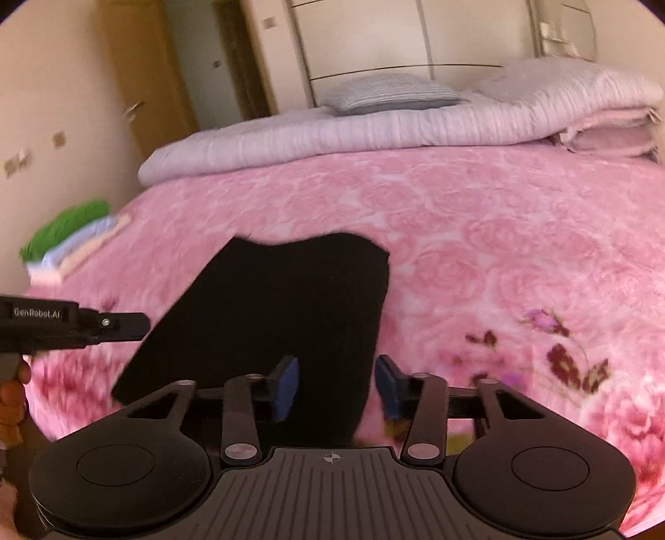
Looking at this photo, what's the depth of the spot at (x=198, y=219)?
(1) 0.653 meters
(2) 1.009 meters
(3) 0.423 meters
1
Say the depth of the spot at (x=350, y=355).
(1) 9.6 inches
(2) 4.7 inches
1
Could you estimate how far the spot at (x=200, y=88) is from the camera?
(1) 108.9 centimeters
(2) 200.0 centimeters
2
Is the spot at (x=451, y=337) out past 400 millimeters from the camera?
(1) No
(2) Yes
1
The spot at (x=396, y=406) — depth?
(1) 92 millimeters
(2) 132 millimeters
1
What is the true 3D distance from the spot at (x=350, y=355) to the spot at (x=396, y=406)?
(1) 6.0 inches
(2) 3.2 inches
1
